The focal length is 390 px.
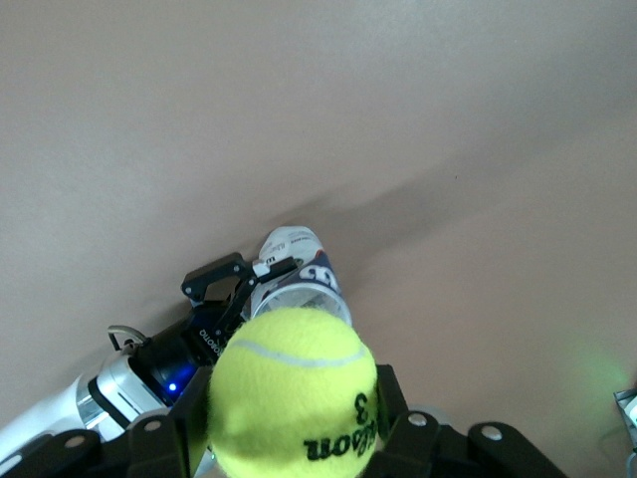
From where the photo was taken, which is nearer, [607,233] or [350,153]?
[350,153]

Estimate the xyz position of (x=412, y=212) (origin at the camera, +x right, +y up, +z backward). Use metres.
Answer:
(0.114, 0.035, -0.477)

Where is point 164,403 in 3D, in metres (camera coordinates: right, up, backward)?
(-0.155, -0.163, -0.381)

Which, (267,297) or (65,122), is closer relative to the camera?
(267,297)

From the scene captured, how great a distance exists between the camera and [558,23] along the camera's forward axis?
405 mm

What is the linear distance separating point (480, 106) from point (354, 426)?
41.2 cm

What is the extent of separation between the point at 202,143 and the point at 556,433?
2.242 ft

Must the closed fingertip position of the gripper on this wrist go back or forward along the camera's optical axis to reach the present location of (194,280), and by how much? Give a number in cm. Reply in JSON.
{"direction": "forward", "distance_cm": 22.5}

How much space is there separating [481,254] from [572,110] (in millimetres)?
195

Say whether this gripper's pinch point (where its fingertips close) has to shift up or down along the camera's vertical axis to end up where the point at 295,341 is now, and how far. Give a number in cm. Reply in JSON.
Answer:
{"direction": "up", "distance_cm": 2.5}

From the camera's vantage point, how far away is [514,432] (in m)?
0.104

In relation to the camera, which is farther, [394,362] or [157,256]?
[394,362]

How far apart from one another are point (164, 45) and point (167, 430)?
16.48 inches

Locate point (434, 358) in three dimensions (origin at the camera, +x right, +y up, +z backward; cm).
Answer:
(16.4, -16.9, -55.4)

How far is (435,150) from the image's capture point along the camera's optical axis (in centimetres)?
45.1

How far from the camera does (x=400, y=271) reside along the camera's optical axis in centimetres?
50.5

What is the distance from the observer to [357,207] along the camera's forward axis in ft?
1.557

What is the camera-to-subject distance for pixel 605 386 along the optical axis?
57.5cm

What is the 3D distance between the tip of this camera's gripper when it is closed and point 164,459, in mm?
79

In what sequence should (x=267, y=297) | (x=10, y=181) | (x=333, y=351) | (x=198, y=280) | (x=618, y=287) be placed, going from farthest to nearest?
1. (x=618, y=287)
2. (x=10, y=181)
3. (x=198, y=280)
4. (x=267, y=297)
5. (x=333, y=351)

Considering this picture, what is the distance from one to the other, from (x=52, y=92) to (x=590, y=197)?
25.39 inches

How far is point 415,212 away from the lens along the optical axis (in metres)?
0.477

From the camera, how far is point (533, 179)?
46.3cm

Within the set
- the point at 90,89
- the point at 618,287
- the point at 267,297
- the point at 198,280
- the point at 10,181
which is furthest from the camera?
the point at 618,287

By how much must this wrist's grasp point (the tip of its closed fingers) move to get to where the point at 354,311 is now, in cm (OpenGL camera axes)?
(5.7, -3.6, -36.2)

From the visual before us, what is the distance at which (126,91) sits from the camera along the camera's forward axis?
0.426 m

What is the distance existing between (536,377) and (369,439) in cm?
55.2
